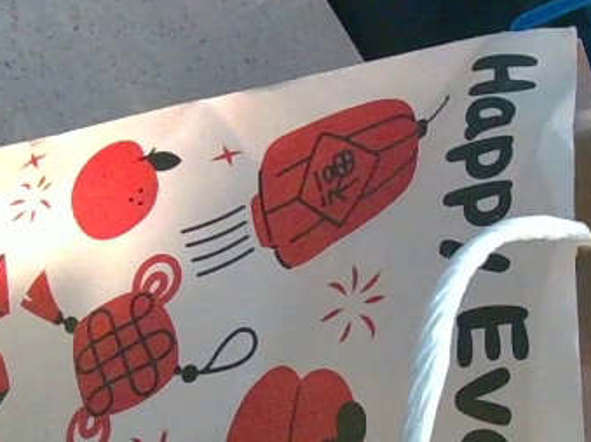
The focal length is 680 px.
[request] Straight-line distance, point 225,352 to point 194,425 (cm)? Answer in a sentence.
[reply] Taking depth into account, point 225,352 and point 194,425 are 2.0 cm apart.
[request] Straight-line distance, point 84,75 to point 187,274 (cm)? Answer in a sentence.
[reply] Taking depth into account, point 84,75 and point 187,274 are 26.3 cm apart.
[request] Straight-line distance, point 103,197 to point 227,77 (cm)? Answer in a sentence.
[reply] Taking depth into account, point 103,197 and point 227,77 are 31.3 cm apart.
[request] Is point 225,352 located more distant from the camera compared to point 103,197? Write 1 for yes and 0 for no.
[reply] 0
[request] Compute the depth of point 379,169 in camera coordinates. Use cm. Answer in a sentence.
[reply] Measured from the camera, point 379,169 is 17.8 cm away.
[request] does the camera sit more than 100 cm from point 227,77
Write 1 for yes and 0 for no.
[reply] 0
[request] Can you tell how far point 194,425 is from the camera (cm)? Answer in a sentence.
[reply] From the look of it, point 194,425 is 18.0 cm from the camera.
[request] What's the camera depth reading for point 187,274 (cm)? Answer in a sentence.
[reply] The camera's distance to point 187,274 comes out to 20.1 cm.
